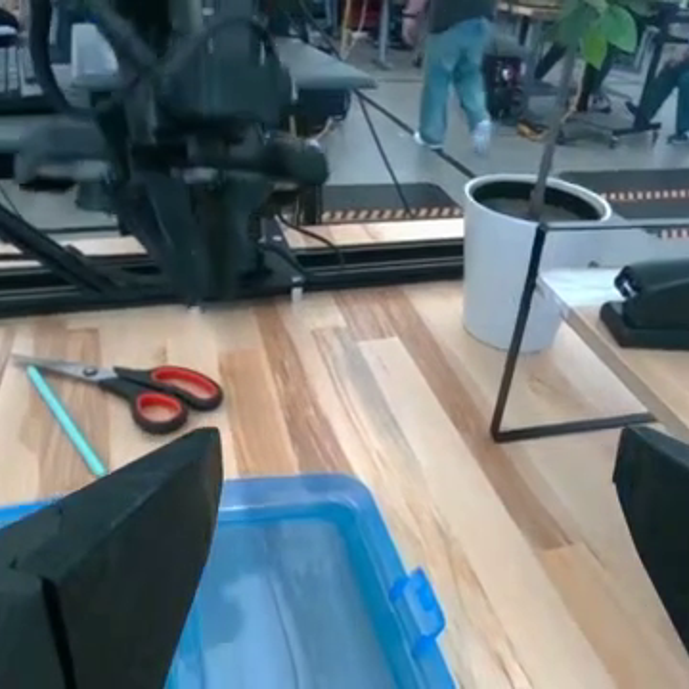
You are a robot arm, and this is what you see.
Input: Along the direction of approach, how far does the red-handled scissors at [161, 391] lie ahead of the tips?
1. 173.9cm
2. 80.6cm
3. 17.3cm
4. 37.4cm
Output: 4
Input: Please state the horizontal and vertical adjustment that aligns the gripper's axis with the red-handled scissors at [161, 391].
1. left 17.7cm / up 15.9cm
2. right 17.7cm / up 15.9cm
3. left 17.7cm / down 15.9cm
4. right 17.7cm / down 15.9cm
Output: 3
